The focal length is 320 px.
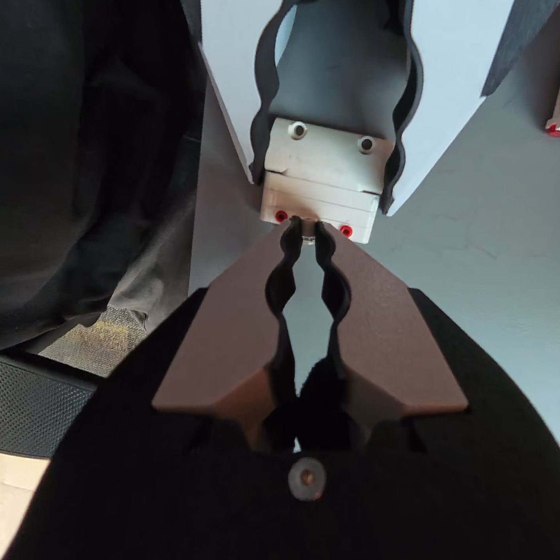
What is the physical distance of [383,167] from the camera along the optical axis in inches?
5.39

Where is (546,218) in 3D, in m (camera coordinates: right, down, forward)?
(0.126, -0.029, 0.134)

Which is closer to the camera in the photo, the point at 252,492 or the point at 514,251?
the point at 252,492

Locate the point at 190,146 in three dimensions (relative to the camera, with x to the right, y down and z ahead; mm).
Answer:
(-82, -126, 299)

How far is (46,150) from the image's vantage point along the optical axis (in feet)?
0.64

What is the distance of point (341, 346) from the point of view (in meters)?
0.08

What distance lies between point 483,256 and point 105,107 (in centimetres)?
27.0

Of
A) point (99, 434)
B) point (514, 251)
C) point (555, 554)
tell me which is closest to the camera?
point (555, 554)

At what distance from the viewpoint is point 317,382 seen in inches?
7.07

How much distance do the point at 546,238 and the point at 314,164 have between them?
0.12m

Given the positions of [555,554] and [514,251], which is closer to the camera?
[555,554]

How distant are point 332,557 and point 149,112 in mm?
276

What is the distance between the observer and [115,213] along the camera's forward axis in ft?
0.90

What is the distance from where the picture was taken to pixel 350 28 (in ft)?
0.44

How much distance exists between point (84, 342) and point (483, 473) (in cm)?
130.1

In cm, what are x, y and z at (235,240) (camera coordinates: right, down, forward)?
(-2.2, -2.2, 17.2)

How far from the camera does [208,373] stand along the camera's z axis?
0.243ft

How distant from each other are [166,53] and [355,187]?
7.98 inches

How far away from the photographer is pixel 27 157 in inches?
7.43

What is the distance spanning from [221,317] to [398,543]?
6.0 centimetres

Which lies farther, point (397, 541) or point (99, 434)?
point (99, 434)

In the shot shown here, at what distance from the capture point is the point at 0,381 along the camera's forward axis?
288 millimetres

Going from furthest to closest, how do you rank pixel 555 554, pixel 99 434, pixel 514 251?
pixel 514 251 → pixel 99 434 → pixel 555 554
